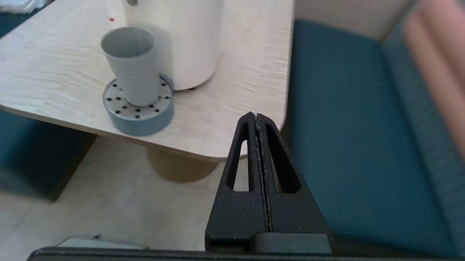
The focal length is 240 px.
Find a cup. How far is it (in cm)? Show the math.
Location: (128, 42)
Edges: (114, 74), (157, 55)
Span in the image = sqrt((157 - 114)**2 + (74 - 55)**2) = 47 px
Actual span ~ 7.0 cm
Distance = focal length * actual span / span in the image = 240 * 7.0 / 47 = 35.7 cm
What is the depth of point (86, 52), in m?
0.535
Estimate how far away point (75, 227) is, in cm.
98.6
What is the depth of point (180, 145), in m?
0.435
